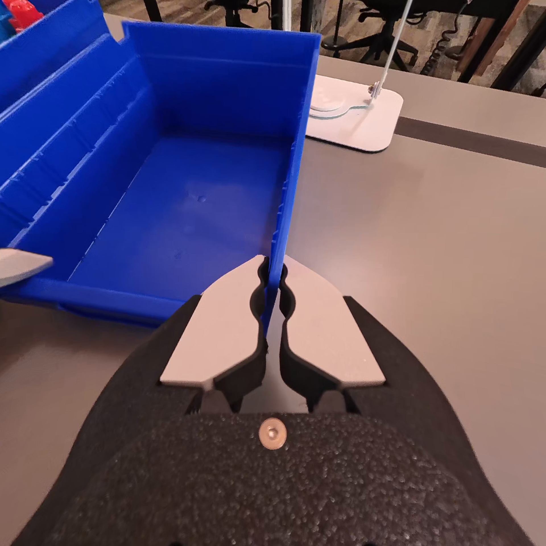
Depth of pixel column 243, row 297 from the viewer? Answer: Looks like 94 millimeters.
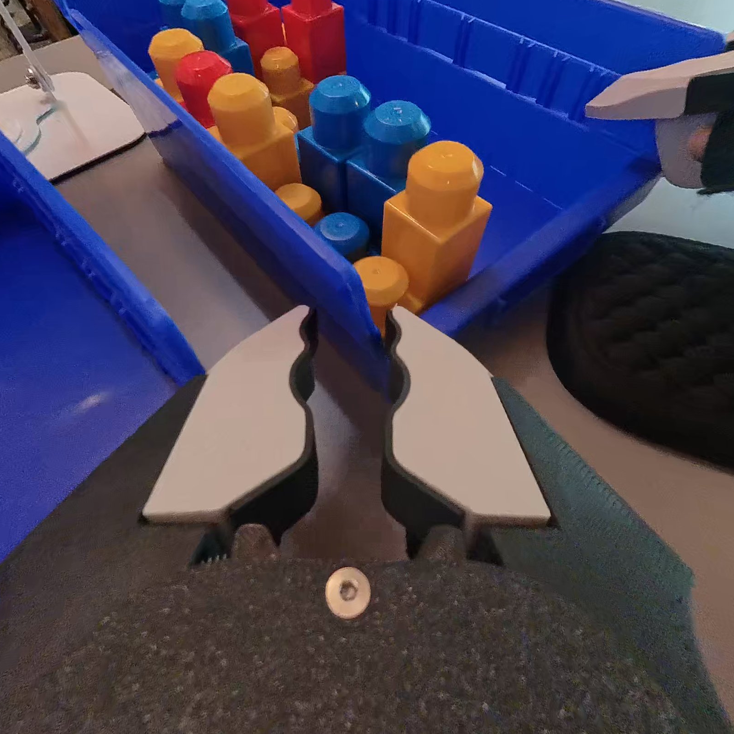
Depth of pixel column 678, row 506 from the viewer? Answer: Looks like 170 millimeters.
